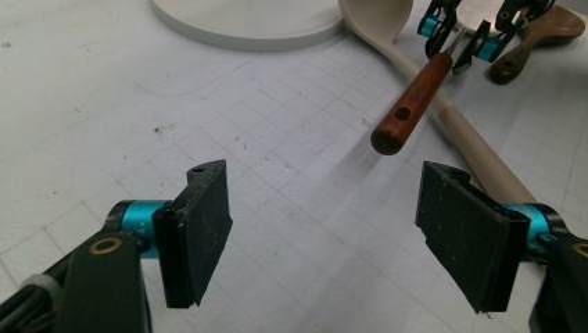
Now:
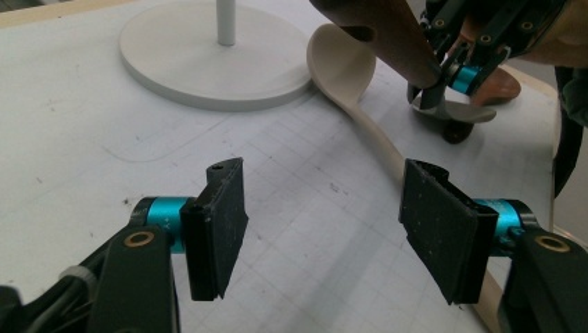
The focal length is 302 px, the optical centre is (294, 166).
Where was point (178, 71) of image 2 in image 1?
[206, 13]
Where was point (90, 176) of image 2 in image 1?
[123, 108]
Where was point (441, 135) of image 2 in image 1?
[486, 75]
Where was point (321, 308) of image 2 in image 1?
[351, 232]
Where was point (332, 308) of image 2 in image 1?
[362, 233]
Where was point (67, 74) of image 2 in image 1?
[101, 19]
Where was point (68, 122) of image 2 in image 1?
[103, 61]
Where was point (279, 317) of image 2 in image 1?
[307, 237]
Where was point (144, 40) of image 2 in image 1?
out of view
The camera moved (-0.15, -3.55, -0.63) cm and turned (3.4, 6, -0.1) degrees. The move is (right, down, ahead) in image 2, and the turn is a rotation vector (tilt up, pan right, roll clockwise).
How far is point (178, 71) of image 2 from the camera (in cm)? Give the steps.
Match in image 1: (206, 13)
Lens distortion: small
Corrected for the turn = (206, 13) rotated by (-3.4, -6, 0.1) degrees = (174, 30)
Shift in y = 30 - 71 = -41 px
Pixels from centre = 30 - 166 = -136 px
Depth = (focal length * move down - pixels from centre * move ahead) / shift = (302 * (-3.55) - (-136) * (-0.63)) / (-41) = (-1072.1 - 85.68) / (-41) = -1157.78 / (-41) = 28.2 cm
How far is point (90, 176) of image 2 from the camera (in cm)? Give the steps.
Match in image 1: (123, 108)
Lens distortion: small
Corrected for the turn = (123, 108) rotated by (-3.4, -6, 0.1) degrees = (81, 123)
Shift in y = 123 - 176 = -53 px
Pixels from centre = 123 - 166 = -43 px
Depth = (focal length * move down - pixels from centre * move ahead) / shift = (302 * (-3.55) - (-43) * (-0.63)) / (-53) = (-1072.1 - 27.09) / (-53) = -1099.19 / (-53) = 20.7 cm
